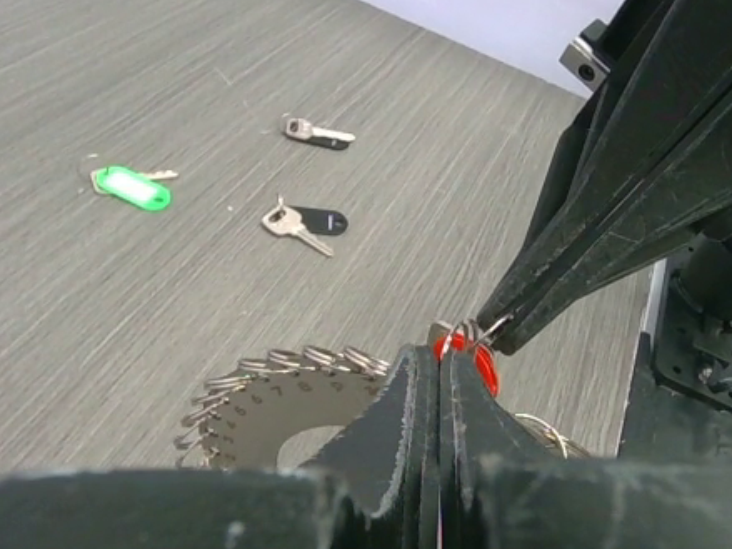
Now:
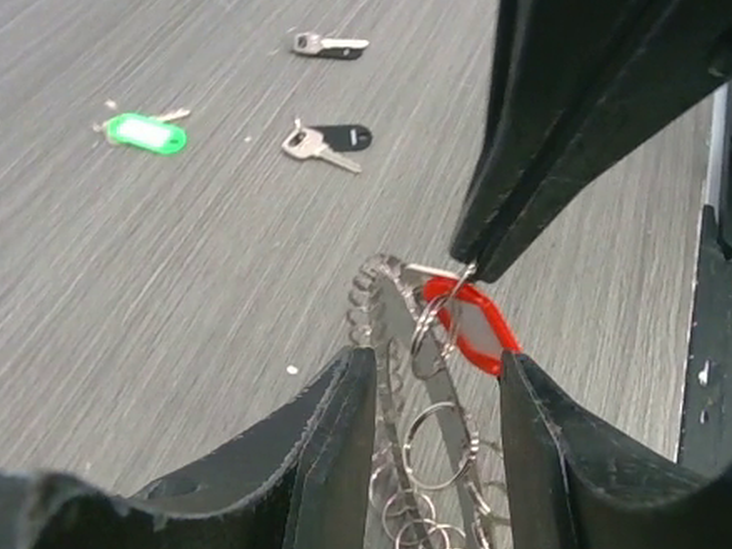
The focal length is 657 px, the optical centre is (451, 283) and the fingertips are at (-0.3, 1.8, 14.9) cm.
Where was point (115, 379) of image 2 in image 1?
[64, 423]
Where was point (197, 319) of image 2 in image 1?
[156, 374]
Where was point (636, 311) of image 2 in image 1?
[571, 422]
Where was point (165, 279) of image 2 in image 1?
[130, 330]
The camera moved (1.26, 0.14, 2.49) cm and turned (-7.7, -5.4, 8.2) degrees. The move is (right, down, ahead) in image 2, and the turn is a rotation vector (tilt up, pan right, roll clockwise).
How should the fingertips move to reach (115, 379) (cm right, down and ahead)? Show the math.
Same point in image 1: (64, 423)
Lens distortion: small
Corrected for the turn = (64, 423) rotated by (7.7, 5.4, -8.2) degrees = (167, 374)
Shift in x = 167 − 115 = 52 px
Pixels from centre = 167 − 451 = -284 px
Depth = (focal length × move right − pixels from centre × move ahead) ÷ shift = (657 × 1.26 − (-284) × 2.49) ÷ 52 = (827.82 − (-707.16)) ÷ 52 = 1534.98 ÷ 52 = 29.5 cm
Right of the camera ≈ -15.2 cm
Down from the camera ≈ 4.4 cm
From the fingertips = (right, down, depth) − fingertips = (-15.2, 4.4, 29.5) − (-0.3, 1.8, 14.9) = (-14.9, 2.6, 14.6) cm
Would the fingertips close on that exact spot? no
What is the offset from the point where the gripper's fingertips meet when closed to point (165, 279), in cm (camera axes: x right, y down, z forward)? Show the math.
Same point in image 1: (130, 330)
Lens distortion: small
Corrected for the turn = (130, 330) rotated by (7.7, 5.4, -8.2) degrees = (208, 281)
Shift in x = 208 − 165 = 43 px
Pixels from centre = 208 − 451 = -243 px
Depth = (focal length × move right − pixels from centre × move ahead) ÷ shift = (657 × 1.26 − (-243) × 2.49) ÷ 43 = (827.82 − (-605.07)) ÷ 43 = 1432.89 ÷ 43 = 33.3 cm
Right of the camera = (x − centre x) × depth ÷ focal length = (165 − 451) × 33.3 ÷ 657 = -14.5 cm
Down from the camera = (y − centre y) × depth ÷ focal length = (279 − 283) × 33.3 ÷ 657 = -0.2 cm
From the fingertips = (right, down, depth) − fingertips = (-14.5, -0.2, 33.3) − (-0.3, 1.8, 14.9) = (-14.2, -2.0, 18.4) cm
Would the fingertips close on that exact spot? no
